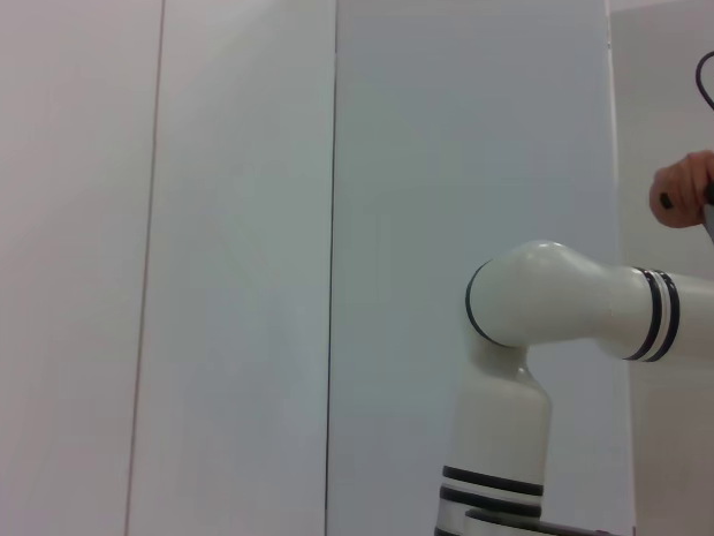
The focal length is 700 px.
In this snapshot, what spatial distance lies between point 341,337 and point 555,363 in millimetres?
292

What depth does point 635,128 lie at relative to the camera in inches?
79.19

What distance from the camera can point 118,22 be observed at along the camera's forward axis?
2.065 ft

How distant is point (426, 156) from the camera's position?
100.9 centimetres

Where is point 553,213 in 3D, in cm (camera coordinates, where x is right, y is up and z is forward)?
(26.1, 7.2, 94.0)

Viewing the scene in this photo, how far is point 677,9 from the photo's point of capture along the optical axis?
2.030 m

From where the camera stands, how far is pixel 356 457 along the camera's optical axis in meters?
0.951

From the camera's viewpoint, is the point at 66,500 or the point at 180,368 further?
the point at 180,368

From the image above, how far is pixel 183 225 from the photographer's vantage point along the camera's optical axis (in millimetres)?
699

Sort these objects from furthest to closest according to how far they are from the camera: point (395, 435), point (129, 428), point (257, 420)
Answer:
point (395, 435), point (257, 420), point (129, 428)

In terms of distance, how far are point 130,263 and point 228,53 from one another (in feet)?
1.003

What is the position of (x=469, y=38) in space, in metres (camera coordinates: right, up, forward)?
(0.161, 0.330, 1.019)

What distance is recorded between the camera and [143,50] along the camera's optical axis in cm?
65.9

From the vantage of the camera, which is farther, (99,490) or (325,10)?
(325,10)

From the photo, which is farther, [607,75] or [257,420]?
[607,75]

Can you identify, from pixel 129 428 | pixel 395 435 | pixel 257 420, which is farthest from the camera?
pixel 395 435

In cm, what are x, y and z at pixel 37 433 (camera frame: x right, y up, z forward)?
(-23.3, -12.1, 51.2)

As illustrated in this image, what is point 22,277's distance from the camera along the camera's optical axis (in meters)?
0.509

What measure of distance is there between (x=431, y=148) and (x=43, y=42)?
0.580 metres

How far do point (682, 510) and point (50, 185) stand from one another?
5.628ft

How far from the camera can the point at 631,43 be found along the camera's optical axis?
2052 mm

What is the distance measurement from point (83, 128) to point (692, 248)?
1.742m

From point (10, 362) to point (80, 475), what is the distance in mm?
112
